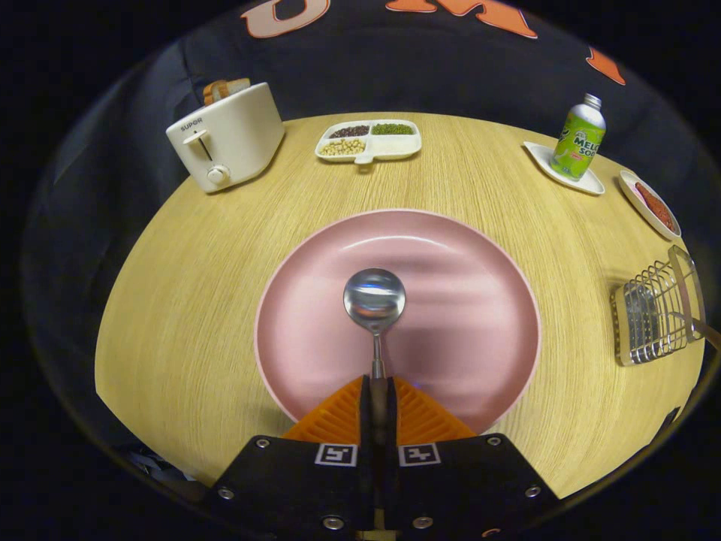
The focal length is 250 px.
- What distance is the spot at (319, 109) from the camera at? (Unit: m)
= 0.560
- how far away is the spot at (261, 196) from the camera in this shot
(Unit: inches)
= 12.2
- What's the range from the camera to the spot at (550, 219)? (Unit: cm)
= 23.0
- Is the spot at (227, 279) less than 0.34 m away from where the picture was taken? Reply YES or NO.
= YES
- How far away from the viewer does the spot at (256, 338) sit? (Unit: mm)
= 161
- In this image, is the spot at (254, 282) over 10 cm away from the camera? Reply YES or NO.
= YES
